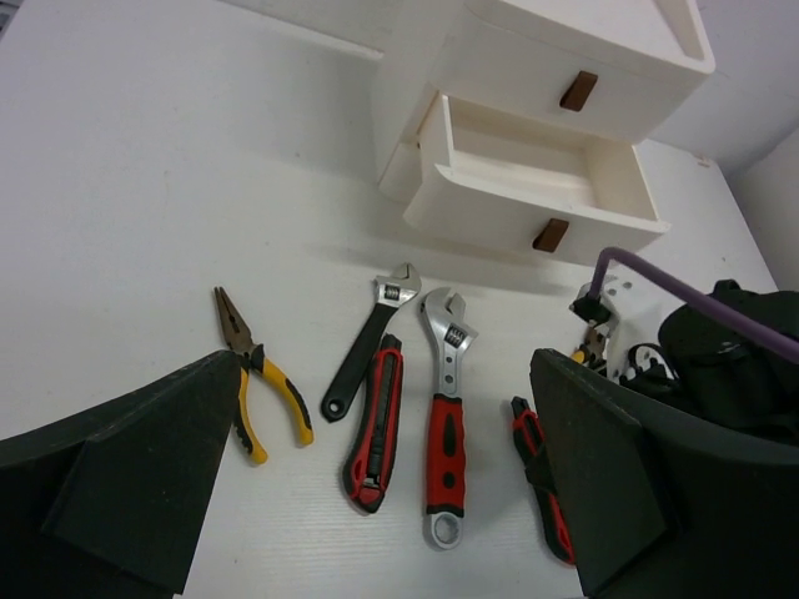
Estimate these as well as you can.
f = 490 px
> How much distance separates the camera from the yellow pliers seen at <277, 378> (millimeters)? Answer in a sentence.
The yellow pliers seen at <277, 378> sit about 412 mm away.
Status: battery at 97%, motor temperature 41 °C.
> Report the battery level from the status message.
97%
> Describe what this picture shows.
A gripper's dark jaws frame a white surface with hand tools laid out on it, near a small white cabinet with an open, empty drawer and some black robotic equipment.
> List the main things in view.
Pliers, adjustable wrenches, utility knives, white drawer unit, black gripper jaws, purple cable
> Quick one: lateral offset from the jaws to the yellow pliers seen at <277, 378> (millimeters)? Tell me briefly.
About 100 mm left.
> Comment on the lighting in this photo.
Fairly dim, soft lighting
